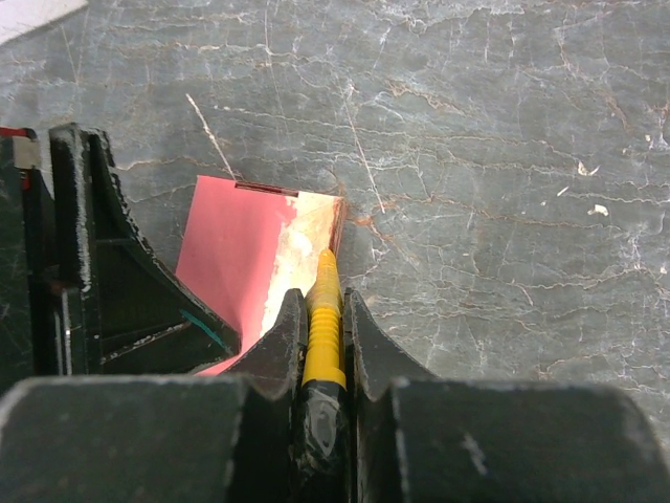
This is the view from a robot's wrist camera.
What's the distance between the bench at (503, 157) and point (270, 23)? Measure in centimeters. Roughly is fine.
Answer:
The real-world distance between the bench at (503, 157) and point (270, 23) is approximately 17 cm.
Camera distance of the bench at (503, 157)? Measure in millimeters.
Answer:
Looking through the camera, the bench at (503, 157) is about 237 mm away.
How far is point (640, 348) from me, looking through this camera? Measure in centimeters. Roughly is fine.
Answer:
The distance between the lens and point (640, 348) is 22 cm.
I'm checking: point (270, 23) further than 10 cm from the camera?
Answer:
Yes
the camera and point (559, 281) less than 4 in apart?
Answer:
No
